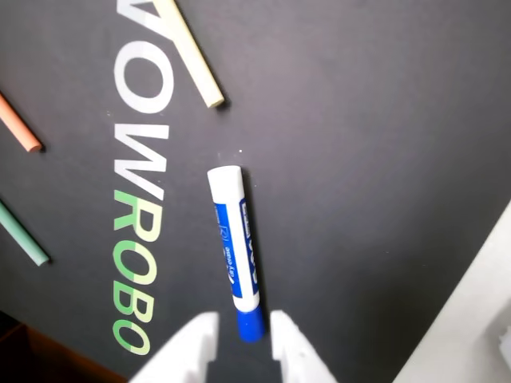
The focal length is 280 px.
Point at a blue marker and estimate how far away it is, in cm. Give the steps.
Position in the image: (233, 243)
Edge pixels: (225, 256), (253, 251)
Apparent size = √((253 - 225)² + (256 - 251)²) = 28 px
True size ≈ 1.6 cm
Depth = focal length · true size / apparent size = 280 · 1.6 / 28 = 16.0 cm
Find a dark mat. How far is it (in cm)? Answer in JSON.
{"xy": [359, 159], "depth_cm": 13.9}
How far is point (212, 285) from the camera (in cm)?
19.3
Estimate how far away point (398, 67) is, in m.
0.122
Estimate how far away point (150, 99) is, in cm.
16.0
